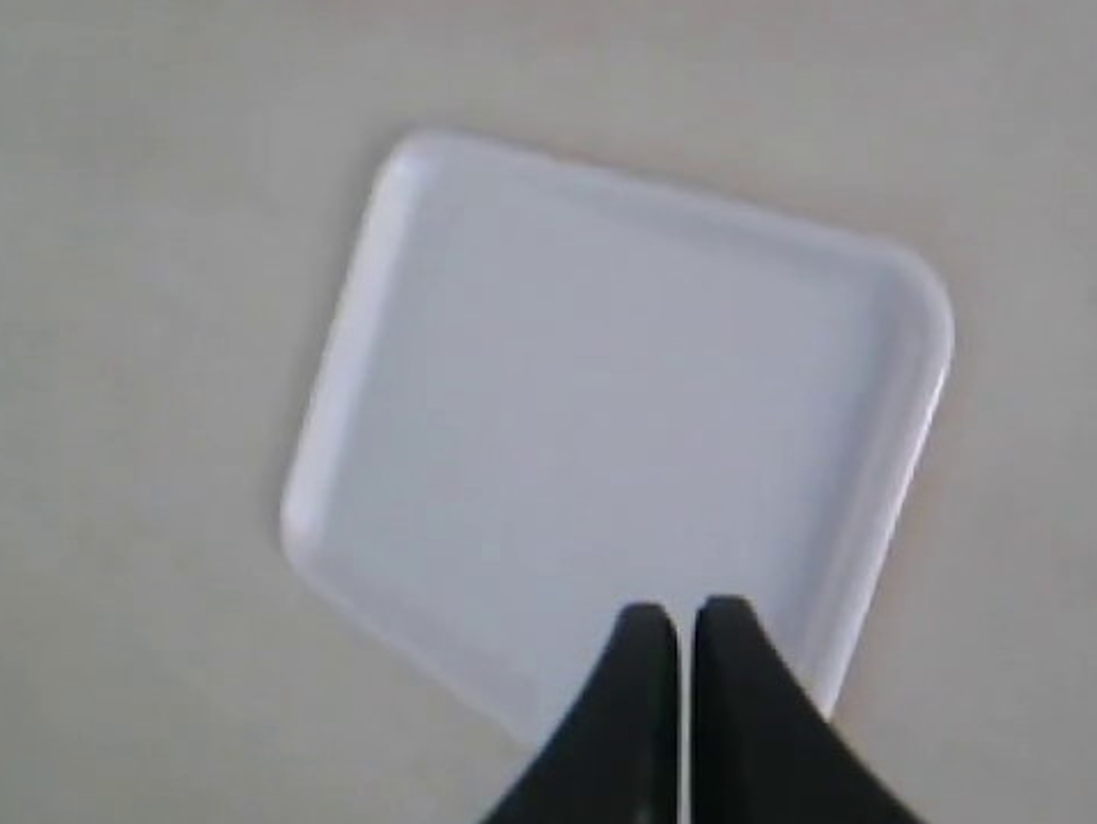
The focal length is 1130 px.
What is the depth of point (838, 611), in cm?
30.9
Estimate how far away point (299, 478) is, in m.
0.456
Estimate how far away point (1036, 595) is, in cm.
27.8
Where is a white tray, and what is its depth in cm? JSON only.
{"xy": [604, 393], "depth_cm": 36.8}
